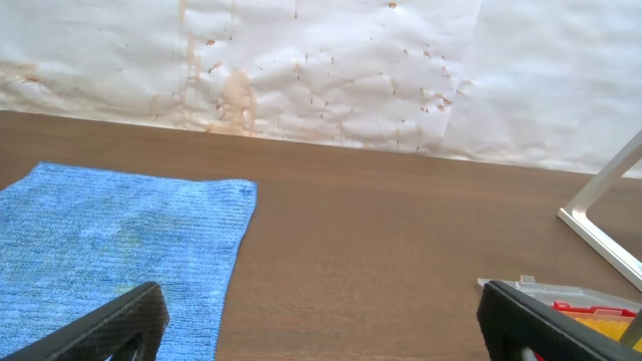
[request] Estimate the distance between the fingertips and the cloth at <105, 230>. (Unit: meters) Tell me briefly.
[reply] It measures 0.337 m.
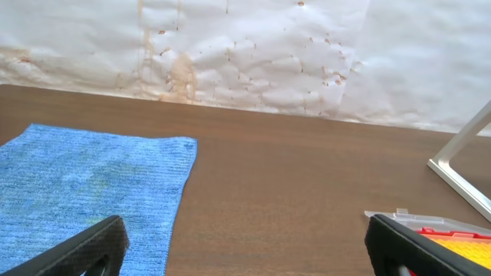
[request] Estimate the distance between the fingertips and the cloth at <80, 175>. (Unit: meters) Tell me briefly.
[reply] It measures 0.336 m.
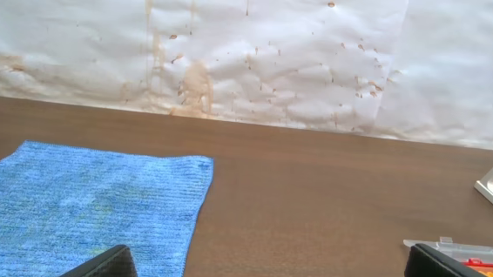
[request] Estimate the distance between the fingertips and the cloth at <82, 199>. (Unit: meters) Tell me briefly.
[reply] It measures 0.337 m.
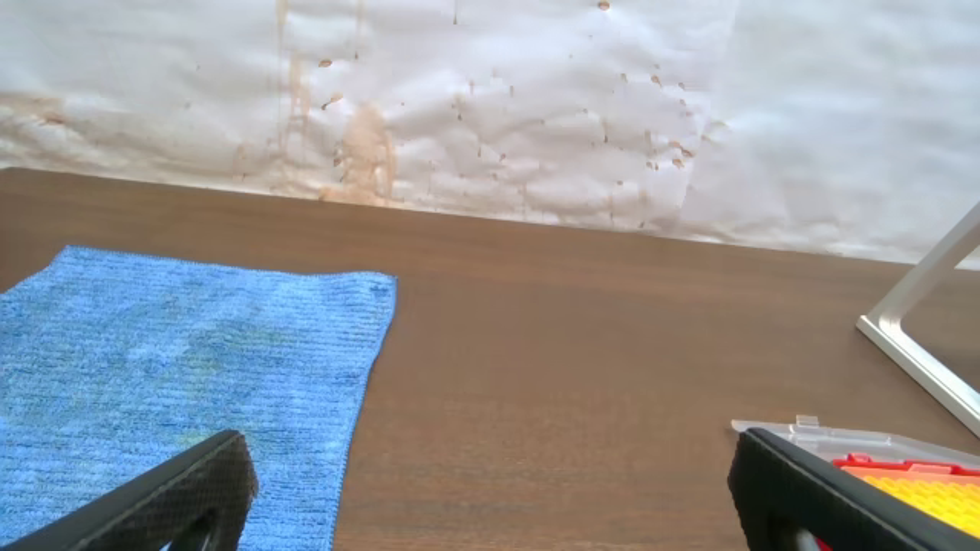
[request] Estimate the distance between the fingertips and the cloth at <164, 351>. (Unit: meters) Tell me briefly.
[reply] It measures 0.334 m.
